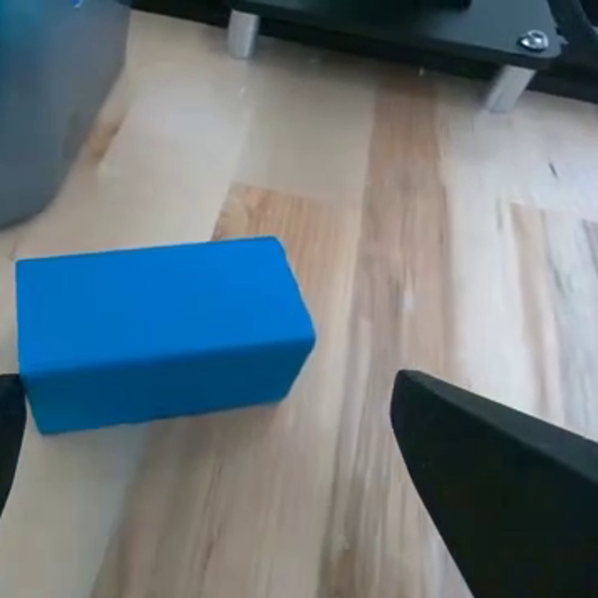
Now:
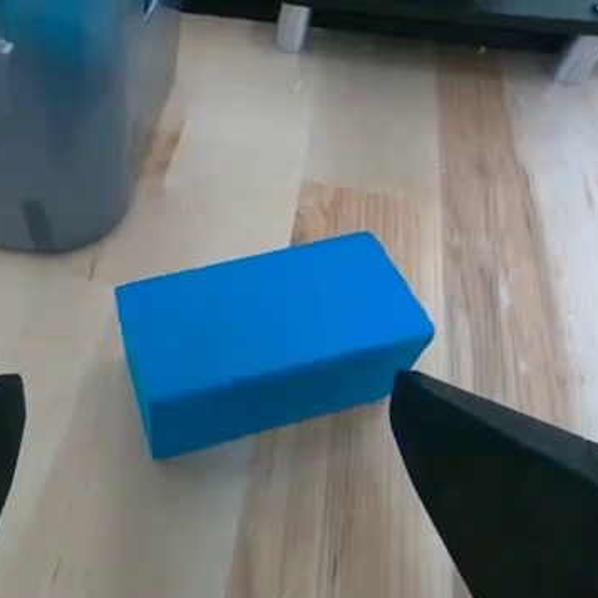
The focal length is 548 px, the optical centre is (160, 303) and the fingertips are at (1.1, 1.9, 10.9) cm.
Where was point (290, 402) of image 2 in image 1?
[176, 391]
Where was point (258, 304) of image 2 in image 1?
[154, 288]
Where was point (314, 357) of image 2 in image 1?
[202, 348]
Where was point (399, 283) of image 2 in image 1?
[292, 288]
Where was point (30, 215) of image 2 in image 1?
out of view
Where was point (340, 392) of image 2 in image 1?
[229, 388]
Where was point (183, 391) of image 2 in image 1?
[68, 366]
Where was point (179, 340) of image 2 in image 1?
[70, 316]
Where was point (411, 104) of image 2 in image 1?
[348, 117]
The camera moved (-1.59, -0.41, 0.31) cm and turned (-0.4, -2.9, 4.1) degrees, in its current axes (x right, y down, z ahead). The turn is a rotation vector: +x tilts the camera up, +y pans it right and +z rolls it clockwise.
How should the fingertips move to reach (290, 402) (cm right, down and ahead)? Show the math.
Match in image 1: (176, 391)
Lens distortion: small
Without the rotation = (176, 391) rotated by (0.4, 2.9, -4.1) degrees = (210, 385)
Shift in x = 210 - 290 = -80 px
Pixels from centre = 210 - 160 = 50 px
Depth = (focal length × move right - pixels from centre × move ahead) / shift = (548 × (-1.59) - 50 × 0.31) / (-80) = (-871.32 - 15.5) / (-80) = -886.82 / (-80) = 11.1 cm
Right of the camera = (x - centre x) × depth / focal length = (290 - 160) × 11.1 / 548 = 2.6 cm
Down from the camera = (y - centre y) × depth / focal length = (402 - 303) × 11.1 / 548 = 2.0 cm
Offset = (right, down, depth) - fingertips = (2.6, 2.0, 11.1) - (1.1, 1.9, 10.9) = (1.5, 0.1, 0.2) cm
Between the fingers? yes
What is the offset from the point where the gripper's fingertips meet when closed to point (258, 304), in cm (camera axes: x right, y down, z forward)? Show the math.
Match in image 1: (154, 288)
Lens distortion: small
Without the rotation = (154, 288) rotated by (0.4, 2.9, -4.1) degrees = (181, 284)
Shift in x = 181 - 258 = -77 px
Pixels from centre = 181 - 160 = 21 px
Depth = (focal length × move right - pixels from centre × move ahead) / shift = (548 × (-1.59) - 21 × 0.31) / (-77) = (-871.32 - 6.51) / (-77) = -877.83 / (-77) = 11.4 cm
Right of the camera = (x - centre x) × depth / focal length = (258 - 160) × 11.4 / 548 = 2.0 cm
Down from the camera = (y - centre y) × depth / focal length = (304 - 303) × 11.4 / 548 = 0.0 cm
Offset = (right, down, depth) - fingertips = (2.0, 0.0, 11.4) - (1.1, 1.9, 10.9) = (0.9, -1.9, 0.5) cm
Between the fingers? maybe
